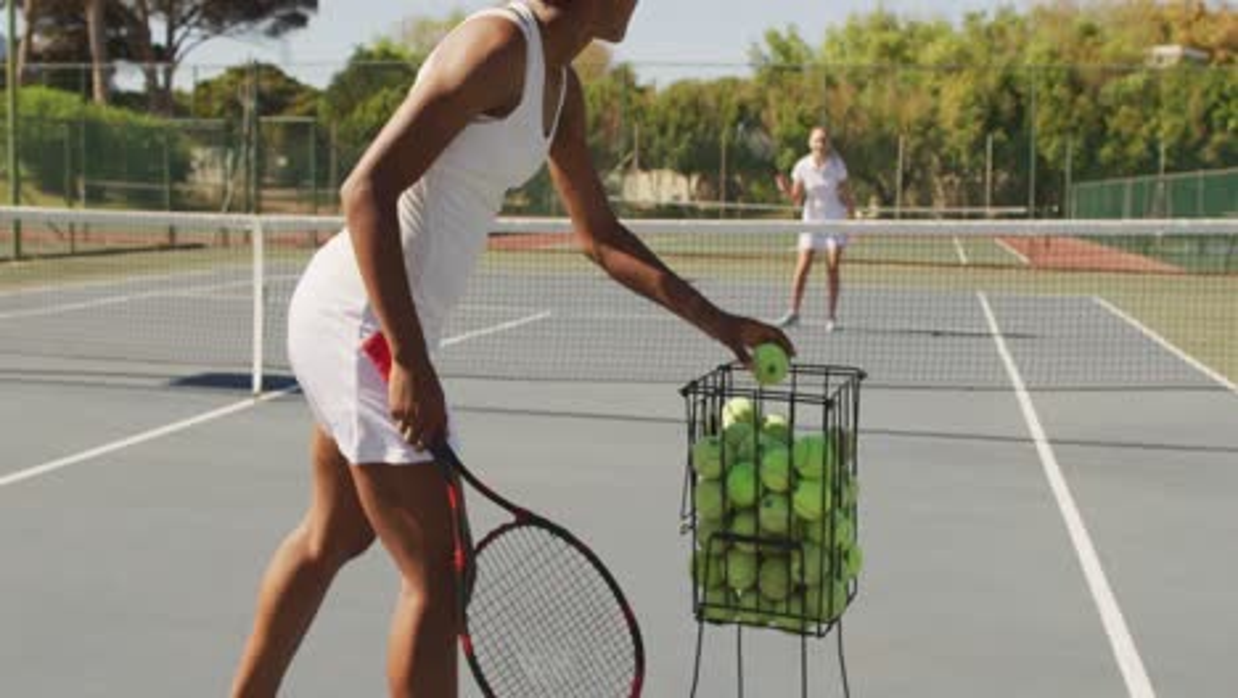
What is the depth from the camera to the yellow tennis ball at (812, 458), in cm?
256.4
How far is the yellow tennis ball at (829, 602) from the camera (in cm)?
257.8
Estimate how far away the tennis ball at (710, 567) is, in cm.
263.3
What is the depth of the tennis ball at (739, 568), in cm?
259.2
